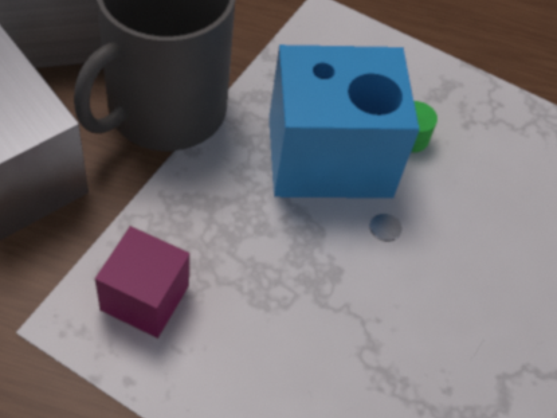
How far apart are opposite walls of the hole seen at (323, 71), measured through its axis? Roughly 14 mm
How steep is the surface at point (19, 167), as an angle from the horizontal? Roughly 90 deg
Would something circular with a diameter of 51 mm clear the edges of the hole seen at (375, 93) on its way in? Nope
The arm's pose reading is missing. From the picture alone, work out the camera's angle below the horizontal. Roughly 56 deg
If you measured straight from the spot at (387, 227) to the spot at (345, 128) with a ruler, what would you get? Roughly 86 mm
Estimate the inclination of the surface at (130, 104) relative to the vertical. Roughly 0 deg
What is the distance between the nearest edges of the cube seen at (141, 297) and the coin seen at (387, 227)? Roughly 127 mm
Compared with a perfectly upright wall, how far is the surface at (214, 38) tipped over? Roughly 0 deg
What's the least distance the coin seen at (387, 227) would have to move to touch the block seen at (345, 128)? Roughly 13 mm
